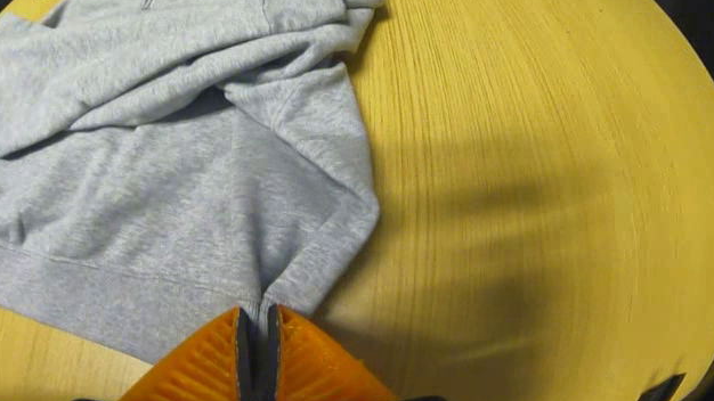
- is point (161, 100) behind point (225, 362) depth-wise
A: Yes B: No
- A: Yes
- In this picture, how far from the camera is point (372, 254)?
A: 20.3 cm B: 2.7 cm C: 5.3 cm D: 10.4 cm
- A: 20.3 cm
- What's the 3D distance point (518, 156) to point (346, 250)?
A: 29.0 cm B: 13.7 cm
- B: 13.7 cm
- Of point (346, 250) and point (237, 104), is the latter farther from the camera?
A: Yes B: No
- A: Yes
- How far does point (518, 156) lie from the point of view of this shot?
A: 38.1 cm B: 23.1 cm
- B: 23.1 cm
